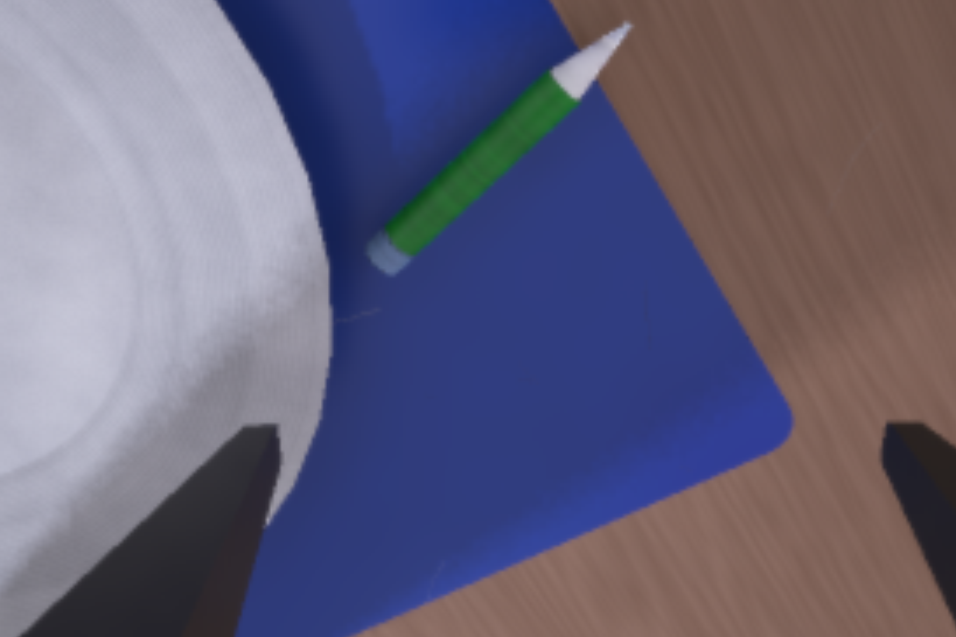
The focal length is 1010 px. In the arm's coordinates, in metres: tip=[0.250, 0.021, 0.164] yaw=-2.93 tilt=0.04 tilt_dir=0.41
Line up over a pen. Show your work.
Pen: at (488, 155)
Going straight down, the gripper lands at: (567, 156)
Error right in the picture ≈ -0.019 m
Error up in the picture ≈ 0.004 m
Picture right, in the arm's axes = (cos(yaw), sin(yaw)) = (cos(-2.93), sin(-2.93)) = (-0.978, -0.210)
Picture up, in the arm's axes = (-sin(yaw), cos(yaw)) = (0.210, -0.978)
Move = error right × picture right + error up × picture up = -0.019 × (-0.978, -0.210) + 0.004 × (0.210, -0.978) = (0.019, 0.000) m
New position = tip + move = (0.250, 0.021) + (0.019, 0.000) = (0.269, 0.021) m
Length of the move = √(0.019² + 0.000²) = 0.019 m
Lined up before moving (within 0.02 m)? 0.019 < 0.02, so yes
